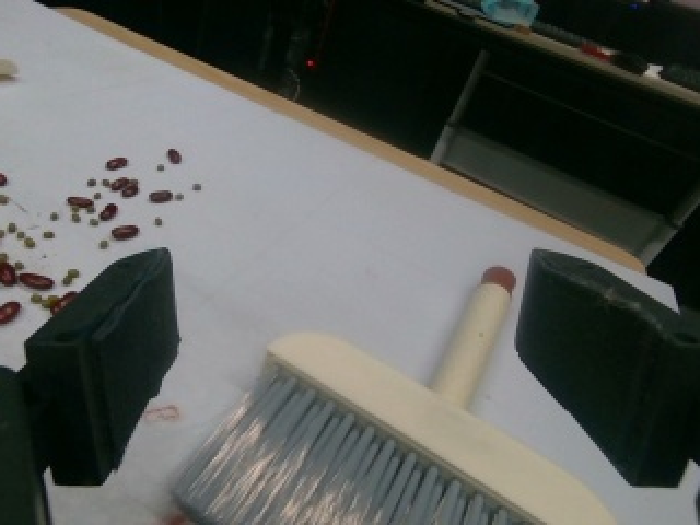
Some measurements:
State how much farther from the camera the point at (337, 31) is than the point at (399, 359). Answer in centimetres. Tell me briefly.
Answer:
Approximately 157.4 centimetres.
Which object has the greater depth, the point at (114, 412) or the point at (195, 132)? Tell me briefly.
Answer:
The point at (195, 132) is further away.
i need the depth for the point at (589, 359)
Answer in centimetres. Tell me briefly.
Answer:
Roughly 8.3 centimetres from the viewpoint.
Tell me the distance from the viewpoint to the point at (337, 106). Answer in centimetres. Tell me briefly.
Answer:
I'd estimate 191.5 centimetres.
